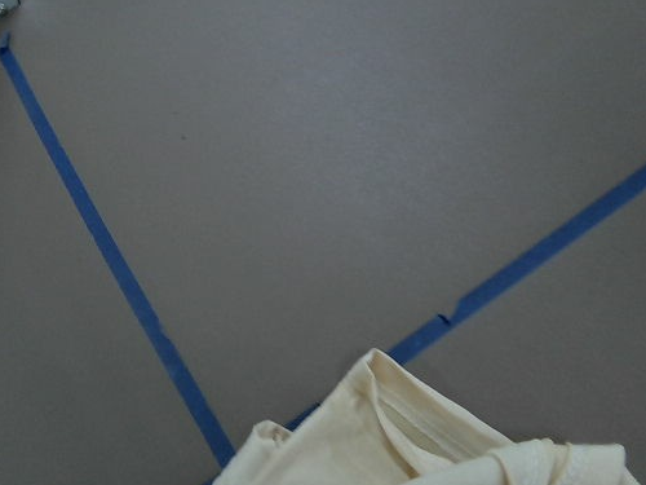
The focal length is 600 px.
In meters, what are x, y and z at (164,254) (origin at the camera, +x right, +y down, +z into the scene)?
(-0.092, 0.007, 0.344)

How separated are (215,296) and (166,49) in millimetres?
184

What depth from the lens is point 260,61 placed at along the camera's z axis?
0.385m

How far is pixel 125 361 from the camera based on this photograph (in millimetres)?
322

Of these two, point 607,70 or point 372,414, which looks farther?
point 607,70

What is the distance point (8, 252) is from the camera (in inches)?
14.32

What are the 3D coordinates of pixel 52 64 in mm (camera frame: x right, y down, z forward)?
(-192, -127, 419)

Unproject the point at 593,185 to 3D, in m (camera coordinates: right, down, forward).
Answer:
(0.140, -0.029, 0.313)

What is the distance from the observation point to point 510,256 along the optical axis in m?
0.306

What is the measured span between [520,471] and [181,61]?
1.046 ft

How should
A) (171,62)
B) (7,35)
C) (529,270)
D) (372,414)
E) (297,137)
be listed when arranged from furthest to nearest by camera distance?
(7,35), (171,62), (297,137), (529,270), (372,414)

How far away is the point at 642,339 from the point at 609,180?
0.273 feet

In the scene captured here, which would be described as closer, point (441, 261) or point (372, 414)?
point (372, 414)

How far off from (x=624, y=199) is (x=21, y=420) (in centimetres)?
33.8

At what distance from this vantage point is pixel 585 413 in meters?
0.272

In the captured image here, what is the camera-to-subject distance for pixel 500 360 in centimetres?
28.8

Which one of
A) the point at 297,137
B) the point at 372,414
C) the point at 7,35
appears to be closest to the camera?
the point at 372,414

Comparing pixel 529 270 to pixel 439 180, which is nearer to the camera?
pixel 529 270

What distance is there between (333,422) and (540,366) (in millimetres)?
100

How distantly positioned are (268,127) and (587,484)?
0.250m

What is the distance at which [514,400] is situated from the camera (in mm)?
279

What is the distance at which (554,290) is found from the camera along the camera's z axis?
29.6 centimetres

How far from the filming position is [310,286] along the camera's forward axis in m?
0.320
